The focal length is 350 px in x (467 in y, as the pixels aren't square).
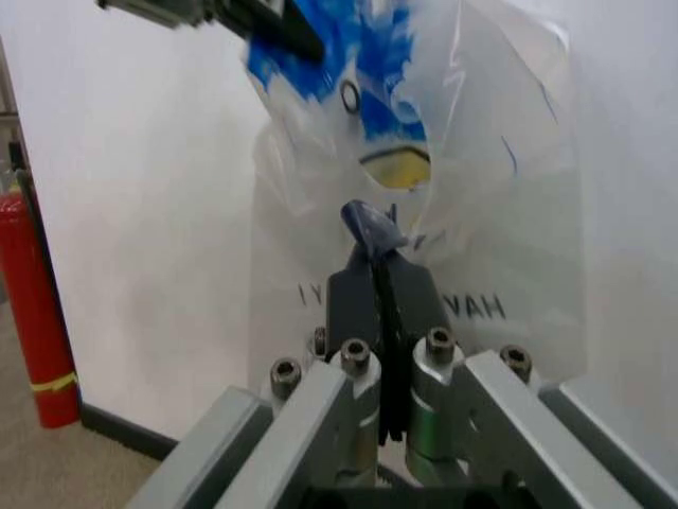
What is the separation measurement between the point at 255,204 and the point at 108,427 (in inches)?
23.83

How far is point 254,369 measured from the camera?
554 mm

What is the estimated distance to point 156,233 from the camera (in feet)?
1.96

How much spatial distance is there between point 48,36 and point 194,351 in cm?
49.5

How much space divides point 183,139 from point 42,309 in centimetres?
55.5

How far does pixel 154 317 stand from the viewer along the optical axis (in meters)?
0.64

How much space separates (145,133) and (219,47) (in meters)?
0.19

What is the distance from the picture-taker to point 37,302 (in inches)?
30.60

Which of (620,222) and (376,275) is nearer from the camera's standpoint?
(376,275)

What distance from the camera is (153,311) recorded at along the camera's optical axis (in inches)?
25.16

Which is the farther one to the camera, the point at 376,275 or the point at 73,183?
the point at 73,183

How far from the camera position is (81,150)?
0.64 metres

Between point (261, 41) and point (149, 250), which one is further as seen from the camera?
point (149, 250)

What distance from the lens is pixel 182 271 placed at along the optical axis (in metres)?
0.59

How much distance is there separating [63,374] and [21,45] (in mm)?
543

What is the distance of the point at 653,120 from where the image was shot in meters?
0.31

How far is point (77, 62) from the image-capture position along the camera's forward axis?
23.34 inches

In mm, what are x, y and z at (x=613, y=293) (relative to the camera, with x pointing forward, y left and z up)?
(343, -283, -29)

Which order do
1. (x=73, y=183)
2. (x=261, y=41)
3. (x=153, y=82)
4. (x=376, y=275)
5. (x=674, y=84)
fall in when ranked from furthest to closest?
(x=73, y=183), (x=153, y=82), (x=674, y=84), (x=261, y=41), (x=376, y=275)

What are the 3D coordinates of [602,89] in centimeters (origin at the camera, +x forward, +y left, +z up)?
(31.7, -25.0, 11.5)

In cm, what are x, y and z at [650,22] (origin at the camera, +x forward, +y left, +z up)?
(29.6, -27.5, 15.0)

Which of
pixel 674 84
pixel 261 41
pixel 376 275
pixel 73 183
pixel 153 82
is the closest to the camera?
pixel 376 275

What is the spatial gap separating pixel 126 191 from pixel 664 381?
0.77 m
